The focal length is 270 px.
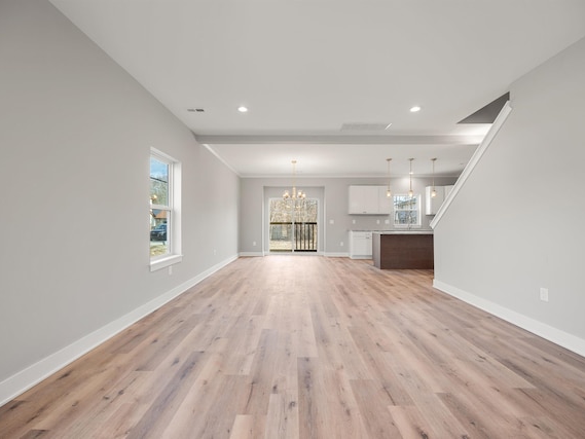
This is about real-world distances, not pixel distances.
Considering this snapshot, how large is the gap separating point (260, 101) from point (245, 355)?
284 centimetres

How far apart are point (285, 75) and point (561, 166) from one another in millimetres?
2681

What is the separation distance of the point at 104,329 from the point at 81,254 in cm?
75

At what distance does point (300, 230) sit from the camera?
9.00 m

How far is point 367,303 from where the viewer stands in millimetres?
3611

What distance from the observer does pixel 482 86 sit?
3.10m

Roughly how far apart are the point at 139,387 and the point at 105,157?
1913mm

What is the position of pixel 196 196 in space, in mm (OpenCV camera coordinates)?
(-1690, -397, 4699)

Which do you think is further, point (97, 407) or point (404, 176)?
point (404, 176)

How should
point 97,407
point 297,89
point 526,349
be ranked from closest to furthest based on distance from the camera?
point 97,407, point 526,349, point 297,89

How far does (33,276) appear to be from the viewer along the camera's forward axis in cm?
170

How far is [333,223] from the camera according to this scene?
8654mm

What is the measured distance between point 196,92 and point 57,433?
3132 millimetres

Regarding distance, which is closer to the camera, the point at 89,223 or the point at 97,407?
the point at 97,407

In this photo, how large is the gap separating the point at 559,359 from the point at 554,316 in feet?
1.58

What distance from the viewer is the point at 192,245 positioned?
4.53 meters

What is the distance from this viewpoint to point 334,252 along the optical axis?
8.63m

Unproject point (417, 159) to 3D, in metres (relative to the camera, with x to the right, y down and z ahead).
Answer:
(2.97, -1.42, 6.49)

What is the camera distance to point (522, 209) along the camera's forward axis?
2.82 m

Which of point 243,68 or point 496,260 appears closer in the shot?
point 243,68

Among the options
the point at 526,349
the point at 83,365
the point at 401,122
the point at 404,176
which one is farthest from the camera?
the point at 404,176

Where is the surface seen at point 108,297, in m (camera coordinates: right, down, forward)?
(-1.70, 0.72, 2.43)

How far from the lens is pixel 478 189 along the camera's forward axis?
3.48 meters
